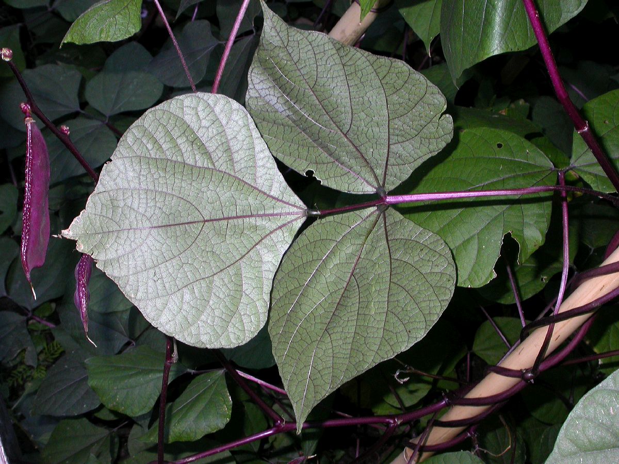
Q1. How wide is the green leaf with veins at (193, 219) from the gripper's point of view, in inches? A rough figure will do.
A1. About 4 inches.

Q2. From where this photo was taken, how far away is the green leaf with veins at (193, 219), in inches? A rough figure will do.
A2. About 11 inches.

Q3. What is the direct line distance between the green leaf with veins at (193, 219) and the purple seed pod at (36, 200), in inches? A rough figure will do.
A3. About 3 inches.

Q4. Before I go further, how long is the purple seed pod at (36, 200), in inches? A rough figure will do.
A4. About 4 inches.

Q5. Distance of the purple seed pod at (36, 200) from the lens, in inches? A rough figure will do.
A5. About 12 inches.

